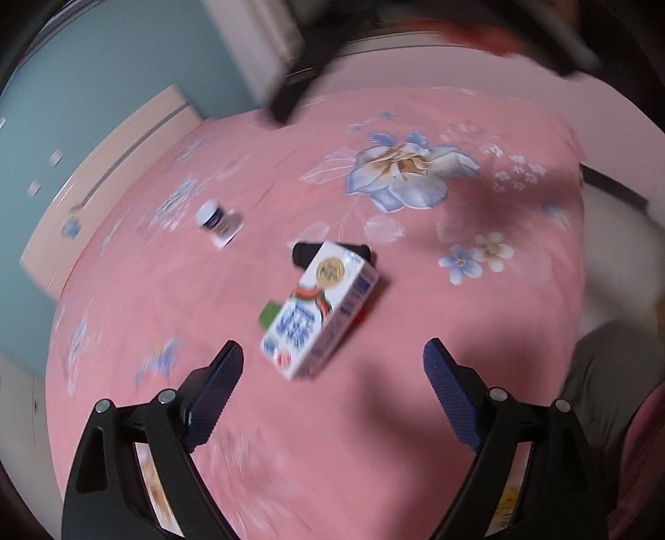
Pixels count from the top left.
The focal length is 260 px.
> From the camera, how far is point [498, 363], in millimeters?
171 millimeters
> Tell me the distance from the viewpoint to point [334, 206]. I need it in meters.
0.350 meters
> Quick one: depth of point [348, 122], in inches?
20.6 inches
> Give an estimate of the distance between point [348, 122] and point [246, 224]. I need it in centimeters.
34.8 centimeters
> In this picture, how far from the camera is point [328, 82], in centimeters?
137.5 centimeters
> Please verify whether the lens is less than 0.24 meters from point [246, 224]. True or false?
false
